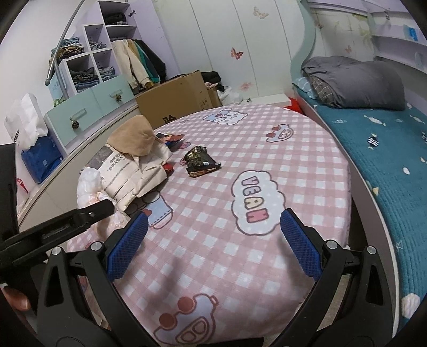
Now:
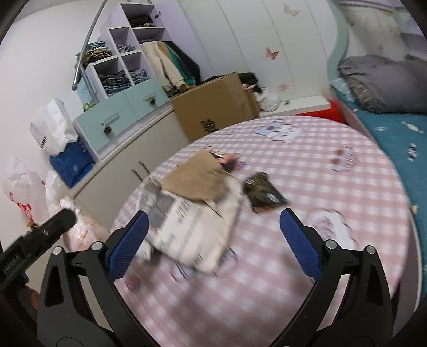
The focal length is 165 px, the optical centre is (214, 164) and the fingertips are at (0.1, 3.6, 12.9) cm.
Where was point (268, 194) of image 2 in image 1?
[203, 161]
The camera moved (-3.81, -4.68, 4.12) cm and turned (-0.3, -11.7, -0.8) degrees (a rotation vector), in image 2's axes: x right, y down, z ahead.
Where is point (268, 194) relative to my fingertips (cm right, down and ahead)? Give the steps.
Same point in image 1: (203, 161)
Lens distortion: small
With the camera's turn undone = (203, 161) rotated by (0.3, 11.7, 0.8) degrees = (237, 160)
Shift in y = 160 − 194 = -34 px
Pixels from centre = 160 − 164 = -4 px
Depth = (focal length × move down − pixels from centre × move ahead) ÷ shift = (165 × (-4.68) − (-4) × 4.12) ÷ (-34) = (-772.2 − (-16.48)) ÷ (-34) = -755.72 ÷ (-34) = 22.2 cm
Right of the camera ≈ 7.7 cm
Down from the camera ≈ 4.3 cm
From the fingertips = (right, down, depth) − fingertips = (7.7, 4.3, 22.2) − (0.1, 3.6, 12.9) = (7.6, 0.7, 9.3) cm
Between the fingers? no
